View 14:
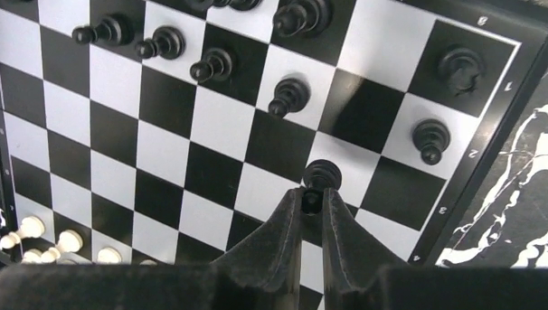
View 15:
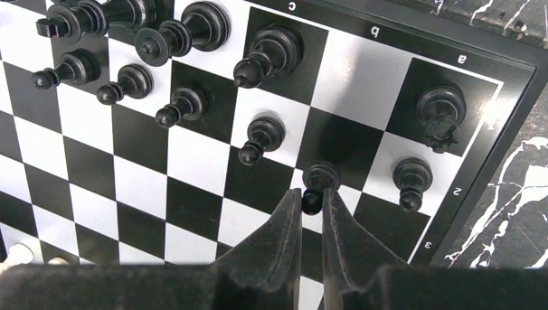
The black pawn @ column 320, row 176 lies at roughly 164 mm from the camera.
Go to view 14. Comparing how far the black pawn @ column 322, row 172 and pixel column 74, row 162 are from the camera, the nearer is the black pawn @ column 322, row 172.
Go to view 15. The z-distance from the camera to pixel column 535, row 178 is 154 mm.
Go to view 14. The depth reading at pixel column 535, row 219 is 176 mm.
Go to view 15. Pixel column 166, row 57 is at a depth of 127 mm.
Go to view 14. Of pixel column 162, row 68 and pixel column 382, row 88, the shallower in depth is pixel column 382, row 88.
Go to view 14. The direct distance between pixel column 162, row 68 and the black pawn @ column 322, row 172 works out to 97 mm.
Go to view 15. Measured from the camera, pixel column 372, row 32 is 135 mm away.
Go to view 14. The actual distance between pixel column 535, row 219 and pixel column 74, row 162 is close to 261 mm.
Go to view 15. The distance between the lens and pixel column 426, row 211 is 163 mm.
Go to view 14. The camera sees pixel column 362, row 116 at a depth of 170 mm.
